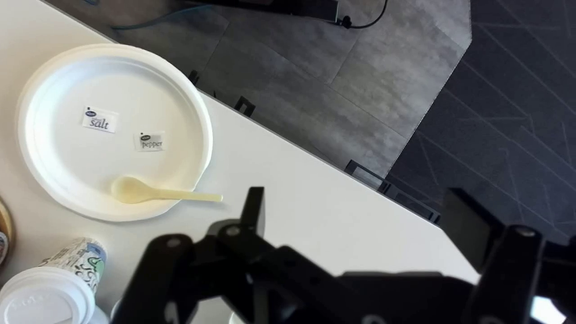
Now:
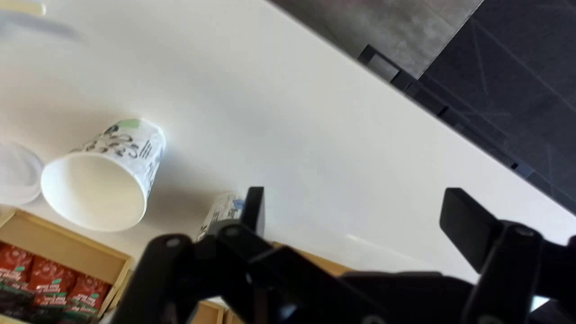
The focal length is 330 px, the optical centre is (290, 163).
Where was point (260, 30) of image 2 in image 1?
[344, 194]
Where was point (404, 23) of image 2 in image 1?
[368, 137]
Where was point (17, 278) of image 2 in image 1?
out of view
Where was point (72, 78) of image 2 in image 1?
hidden
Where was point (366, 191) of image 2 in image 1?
hidden
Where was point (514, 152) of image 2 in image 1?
hidden
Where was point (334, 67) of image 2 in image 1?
[387, 210]
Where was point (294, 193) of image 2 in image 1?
hidden
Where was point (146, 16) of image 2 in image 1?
[275, 193]
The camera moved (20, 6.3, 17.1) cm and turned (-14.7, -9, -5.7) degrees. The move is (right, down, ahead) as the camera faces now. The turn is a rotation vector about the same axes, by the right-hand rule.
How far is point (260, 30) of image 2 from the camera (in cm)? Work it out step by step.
In image 1: (344, 194)
Lens distortion: small
Without the rotation = (344, 194) rotated by (14.7, 9, 5.7) degrees = (401, 116)
Shift in x = 401 - 260 = 141 px
Pixels from centre = 401 - 290 = 111 px
Depth = (focal length × move right - pixels from centre × move ahead) / shift = (330 × 20 - 111 × 17.1) / 141 = (6600 - 1898.1) / 141 = 4701.9 / 141 = 33.3 cm
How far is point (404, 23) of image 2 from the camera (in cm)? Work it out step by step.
In image 1: (368, 137)
Lens distortion: small
Without the rotation = (368, 137) rotated by (14.7, 9, 5.7) degrees = (439, 56)
Shift in x = 439 - 404 = 35 px
Pixels from centre = 439 - 290 = 149 px
Depth = (focal length × move right - pixels from centre × move ahead) / shift = (330 × 20 - 149 × 17.1) / 35 = (6600 - 2547.9) / 35 = 4052.1 / 35 = 115.8 cm
